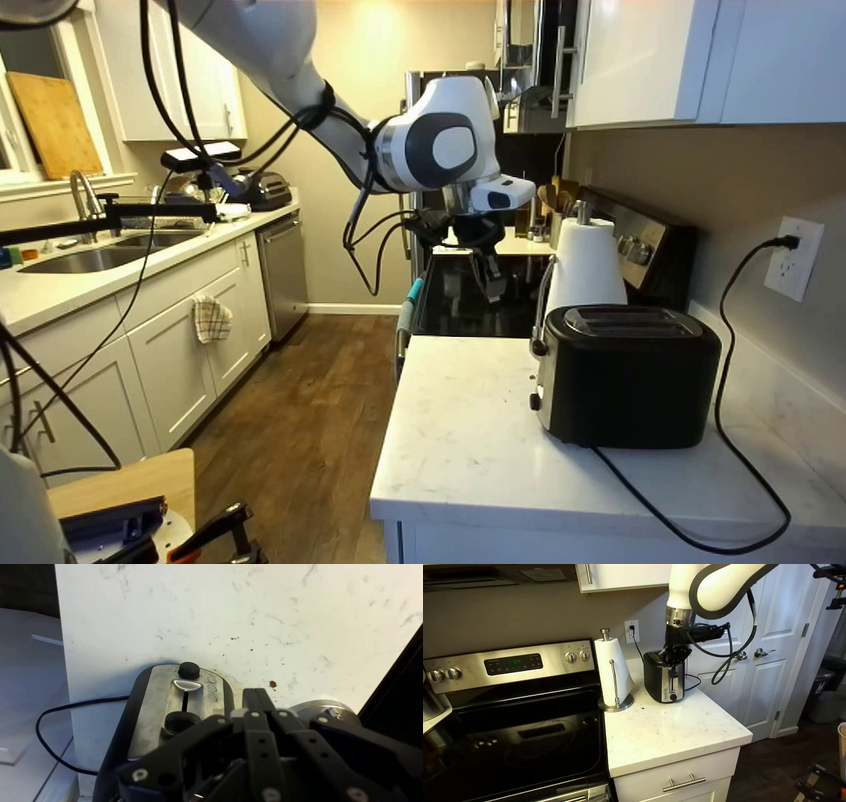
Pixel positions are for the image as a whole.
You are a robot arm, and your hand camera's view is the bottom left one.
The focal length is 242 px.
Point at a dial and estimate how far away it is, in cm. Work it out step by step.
Pixel: (189, 670)
Opposite edges: (178, 669), (199, 672)
Span in pixels = √((199 - 178)² + (672 - 669)²) = 21 px
Real span ≈ 2.7 cm
Distance = focal length · real span / span in pixels = 242 · 2.7 / 21 = 31.1 cm
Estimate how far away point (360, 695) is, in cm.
39.7
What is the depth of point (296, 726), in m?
0.117
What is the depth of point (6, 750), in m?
0.612
